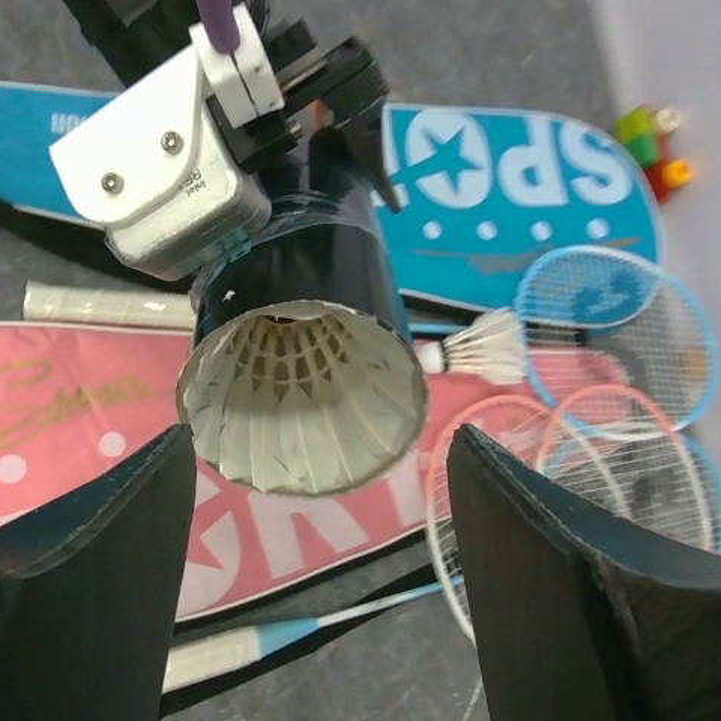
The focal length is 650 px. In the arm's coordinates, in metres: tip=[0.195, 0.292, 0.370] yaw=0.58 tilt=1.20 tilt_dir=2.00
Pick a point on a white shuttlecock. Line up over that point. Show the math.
White shuttlecock: pixel (302, 391)
Spot straight below the gripper: (263, 461)
Error right in the picture ≈ 0.010 m
Error up in the picture ≈ 0.021 m
Picture right, in the arm's axes = (cos(yaw), sin(yaw)) = (cos(0.58), sin(0.58)) = (0.836, 0.548)
Picture up, in the arm's axes = (-sin(yaw), cos(yaw)) = (-0.548, 0.836)
Move = error right × picture right + error up × picture up = 0.010 × (0.836, 0.548) + 0.021 × (-0.548, 0.836) = (-0.003, 0.023) m
Goal = tip + move = (0.195, 0.292) + (-0.003, 0.023) = (0.192, 0.315) m
Length of the move = √((-0.003)² + 0.023²) = 0.023 m
Lined up already (within 0.02 m)? 0.023 ≥ 0.02, so no
